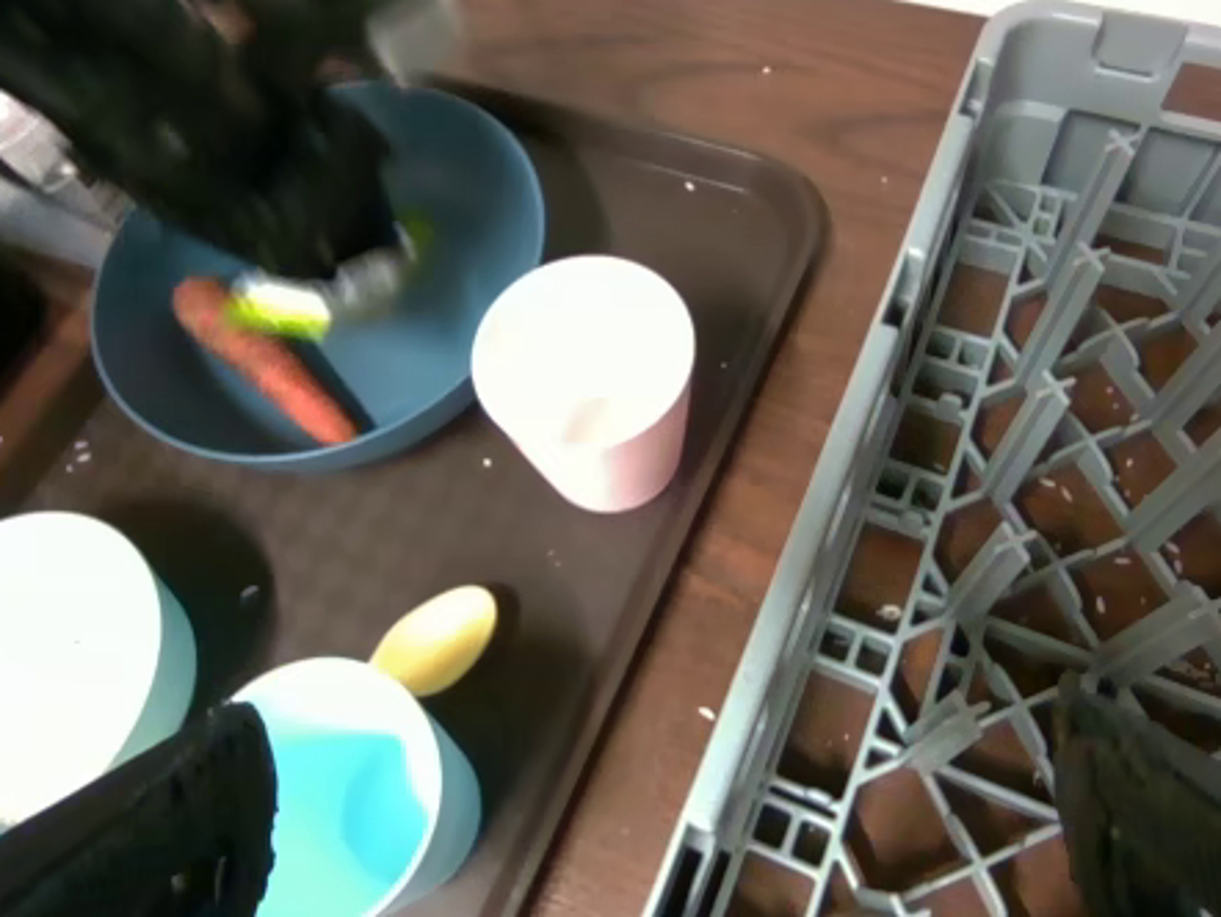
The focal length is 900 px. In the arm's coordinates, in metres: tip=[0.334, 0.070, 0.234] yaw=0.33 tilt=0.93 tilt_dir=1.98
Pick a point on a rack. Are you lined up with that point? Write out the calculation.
Rack: at (1208, 371)
Spot straight below the gripper: (715, 867)
Error right in the picture ≈ 0.180 m
Error up in the picture ≈ 0.162 m
Picture right, in the arm's axes = (cos(yaw), sin(yaw)) = (cos(0.33), sin(0.33)) = (0.946, 0.324)
Picture up, in the arm's axes = (-sin(yaw), cos(yaw)) = (-0.324, 0.946)
Move = error right × picture right + error up × picture up = 0.180 × (0.946, 0.324) + 0.162 × (-0.324, 0.946) = (0.118, 0.212) m
New position = tip + move = (0.334, 0.070) + (0.118, 0.212) = (0.452, 0.282) m
Distance to move = √(0.118² + 0.212²) = 0.243 m
Lined up (within 0.02 m)? 0.243 ≥ 0.02, so no
